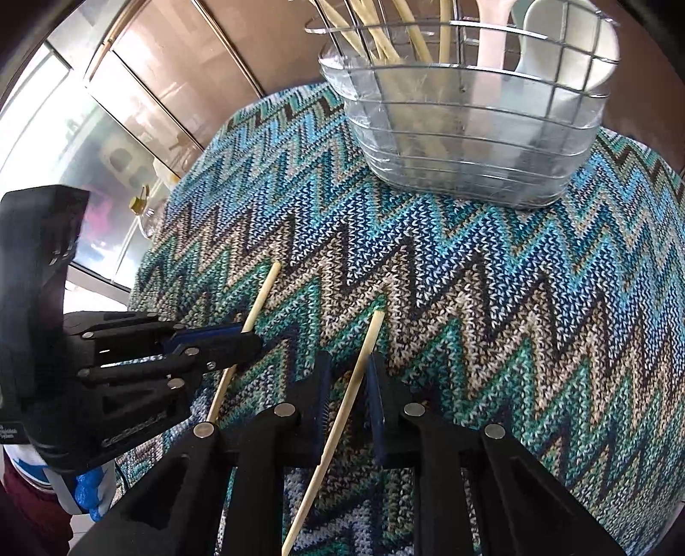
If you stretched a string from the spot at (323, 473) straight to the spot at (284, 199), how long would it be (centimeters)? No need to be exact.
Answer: 18 cm
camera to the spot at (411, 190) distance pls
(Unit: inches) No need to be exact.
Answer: 6 in
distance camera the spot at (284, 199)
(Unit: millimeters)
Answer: 180 mm
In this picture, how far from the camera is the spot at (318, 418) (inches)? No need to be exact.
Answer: 3 in
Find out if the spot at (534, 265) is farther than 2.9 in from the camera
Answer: yes
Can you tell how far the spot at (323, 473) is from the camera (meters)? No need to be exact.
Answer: 0.11 m
